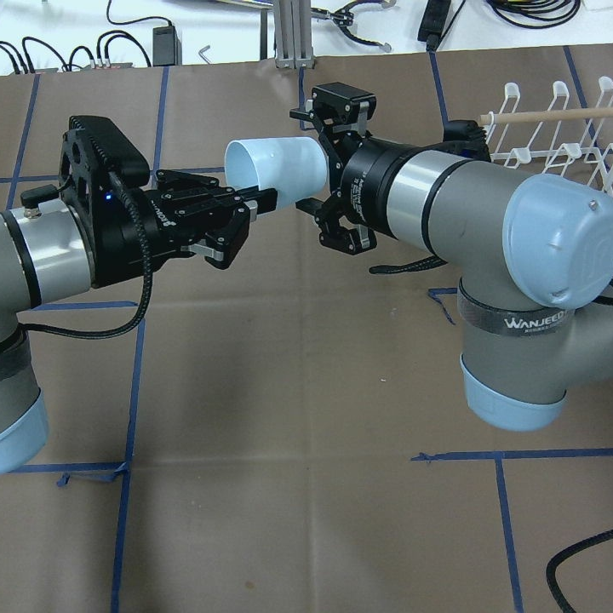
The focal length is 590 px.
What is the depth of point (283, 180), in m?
0.563
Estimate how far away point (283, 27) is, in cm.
98.7
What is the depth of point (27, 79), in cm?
110.3
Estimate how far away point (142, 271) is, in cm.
48.0
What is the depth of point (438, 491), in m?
0.764
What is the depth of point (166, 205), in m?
0.508
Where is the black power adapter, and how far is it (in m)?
(166, 47), 1.205 m
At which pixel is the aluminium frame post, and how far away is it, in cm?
(292, 37), 100.6 cm
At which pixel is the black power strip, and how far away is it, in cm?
(433, 17), 119.2 cm
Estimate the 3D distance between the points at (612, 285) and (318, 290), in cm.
49.2
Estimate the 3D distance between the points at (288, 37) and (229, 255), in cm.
65.5
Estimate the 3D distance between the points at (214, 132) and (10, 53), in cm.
50.7
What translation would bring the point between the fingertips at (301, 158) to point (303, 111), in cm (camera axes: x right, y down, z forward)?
0.1, -3.5, -4.0
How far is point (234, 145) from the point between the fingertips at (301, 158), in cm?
7.0
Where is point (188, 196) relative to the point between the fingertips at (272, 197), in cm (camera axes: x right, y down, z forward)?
-7.1, 0.7, -4.7
